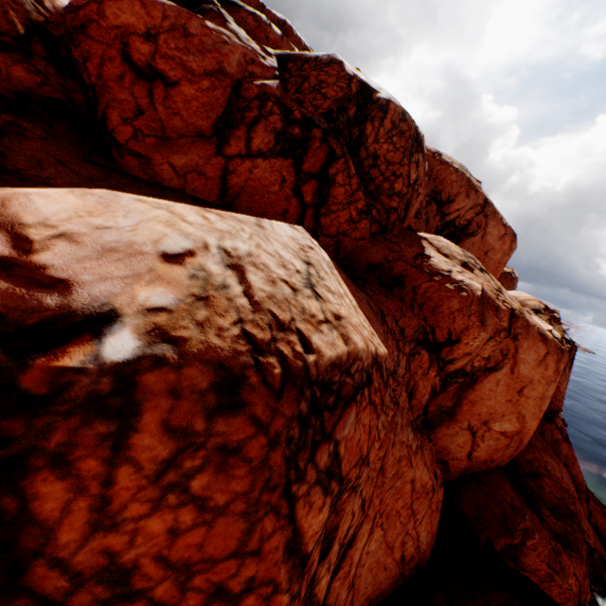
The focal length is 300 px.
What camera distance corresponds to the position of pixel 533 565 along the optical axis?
49.7 feet

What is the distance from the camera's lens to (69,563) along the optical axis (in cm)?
329

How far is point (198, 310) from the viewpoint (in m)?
4.01

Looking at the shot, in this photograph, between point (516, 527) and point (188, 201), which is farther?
point (516, 527)

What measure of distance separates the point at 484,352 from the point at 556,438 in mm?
17176

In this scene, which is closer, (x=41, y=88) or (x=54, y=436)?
(x=54, y=436)

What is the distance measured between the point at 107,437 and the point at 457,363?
48.6 feet

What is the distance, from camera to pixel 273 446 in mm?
3924

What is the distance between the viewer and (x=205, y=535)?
3.68 meters

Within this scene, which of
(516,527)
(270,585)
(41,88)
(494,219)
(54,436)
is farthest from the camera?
(494,219)

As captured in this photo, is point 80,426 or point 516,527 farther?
point 516,527

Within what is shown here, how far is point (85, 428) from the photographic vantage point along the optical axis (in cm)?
309

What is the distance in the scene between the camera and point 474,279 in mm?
15586

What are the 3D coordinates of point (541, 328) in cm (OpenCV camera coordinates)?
(1498, 158, 1906)

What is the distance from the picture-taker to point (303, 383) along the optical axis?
4.38 metres

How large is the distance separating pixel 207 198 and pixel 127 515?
10.1 m

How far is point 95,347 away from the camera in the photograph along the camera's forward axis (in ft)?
10.2

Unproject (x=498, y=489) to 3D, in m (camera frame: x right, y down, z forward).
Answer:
(11.68, 11.11, 18.09)

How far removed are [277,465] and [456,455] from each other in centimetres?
1842

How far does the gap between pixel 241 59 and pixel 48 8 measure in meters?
7.60

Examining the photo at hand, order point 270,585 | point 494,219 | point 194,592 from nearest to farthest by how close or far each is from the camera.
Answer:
point 194,592 < point 270,585 < point 494,219

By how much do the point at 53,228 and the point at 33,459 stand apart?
9.10ft

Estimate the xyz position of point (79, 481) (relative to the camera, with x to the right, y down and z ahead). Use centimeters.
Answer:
(-236, 188, 319)
